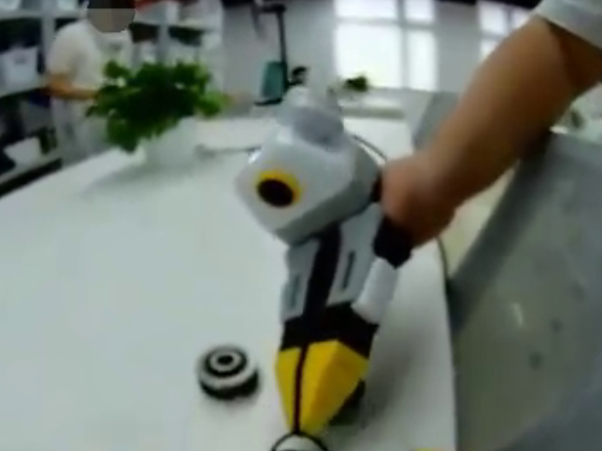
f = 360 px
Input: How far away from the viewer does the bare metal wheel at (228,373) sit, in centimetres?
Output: 21.8 cm
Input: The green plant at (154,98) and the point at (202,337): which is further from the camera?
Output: The green plant at (154,98)
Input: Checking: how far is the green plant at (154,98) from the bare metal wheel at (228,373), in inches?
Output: 28.7 in
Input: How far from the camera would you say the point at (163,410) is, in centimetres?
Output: 20.5 cm
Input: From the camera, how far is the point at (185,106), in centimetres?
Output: 80.0 cm
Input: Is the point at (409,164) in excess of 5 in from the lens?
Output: Yes
